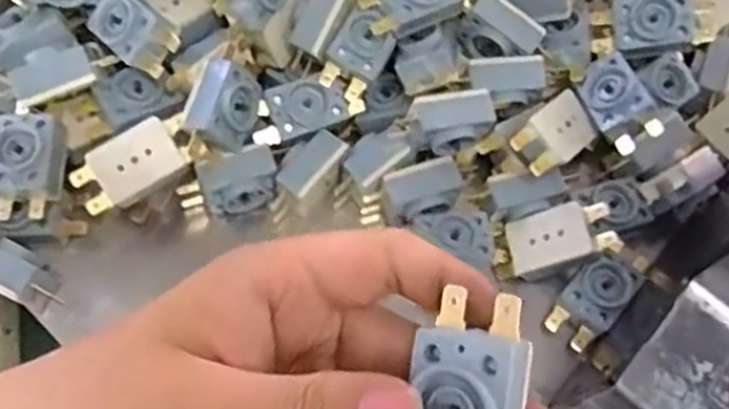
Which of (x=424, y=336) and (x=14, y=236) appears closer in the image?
(x=424, y=336)

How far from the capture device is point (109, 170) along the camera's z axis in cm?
31.8

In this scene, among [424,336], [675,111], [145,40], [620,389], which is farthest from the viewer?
[675,111]

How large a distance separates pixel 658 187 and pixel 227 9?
22.3 centimetres

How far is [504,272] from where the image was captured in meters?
0.348

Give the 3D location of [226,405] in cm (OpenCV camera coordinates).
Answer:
(-3.4, 5.0, 17.4)

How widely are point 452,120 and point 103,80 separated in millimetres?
169

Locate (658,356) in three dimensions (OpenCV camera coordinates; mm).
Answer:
(107, 55, 257)

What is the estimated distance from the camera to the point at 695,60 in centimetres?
38.3

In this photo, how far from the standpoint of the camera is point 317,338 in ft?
0.659

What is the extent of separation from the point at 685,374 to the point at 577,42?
0.566 ft

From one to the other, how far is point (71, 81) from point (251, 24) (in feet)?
0.286

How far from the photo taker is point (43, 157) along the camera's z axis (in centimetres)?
31.5

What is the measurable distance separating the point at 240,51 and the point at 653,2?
0.680 ft

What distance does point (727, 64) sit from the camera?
1.238 ft

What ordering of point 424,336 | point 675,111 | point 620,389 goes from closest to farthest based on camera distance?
point 424,336 < point 620,389 < point 675,111

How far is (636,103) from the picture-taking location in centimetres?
32.9

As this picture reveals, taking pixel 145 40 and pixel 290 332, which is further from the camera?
pixel 145 40

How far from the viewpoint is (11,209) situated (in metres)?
0.321

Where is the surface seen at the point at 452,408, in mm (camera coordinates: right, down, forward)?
(21, 50, 171)

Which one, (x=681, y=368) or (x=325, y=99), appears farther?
(x=325, y=99)

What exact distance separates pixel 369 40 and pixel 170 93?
10.0 cm

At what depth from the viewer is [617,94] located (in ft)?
1.095
